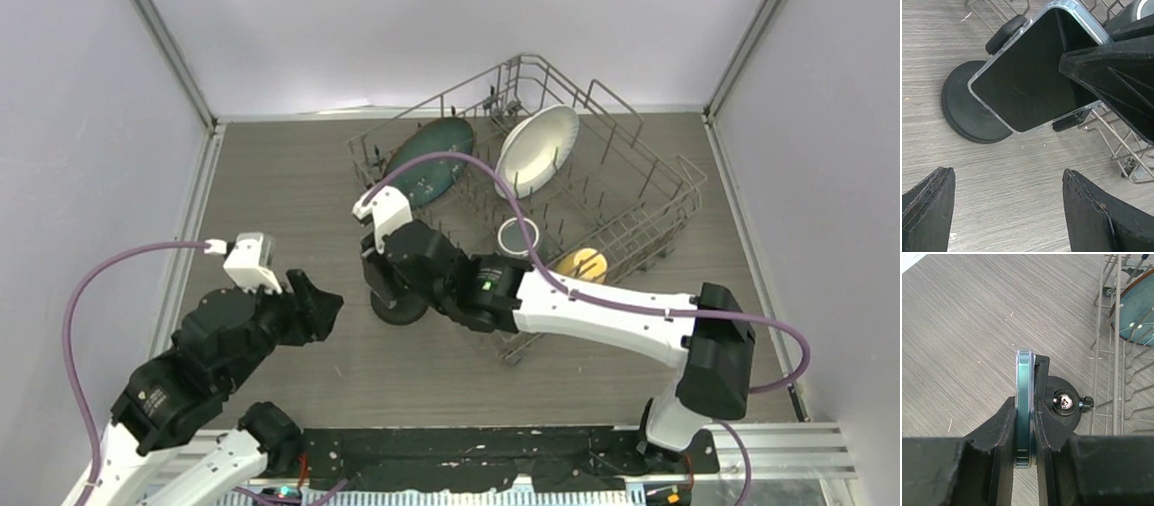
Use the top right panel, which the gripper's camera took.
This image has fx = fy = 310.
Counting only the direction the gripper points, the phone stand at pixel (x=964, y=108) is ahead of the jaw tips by 0.195 m.
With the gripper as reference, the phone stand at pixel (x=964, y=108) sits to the left.
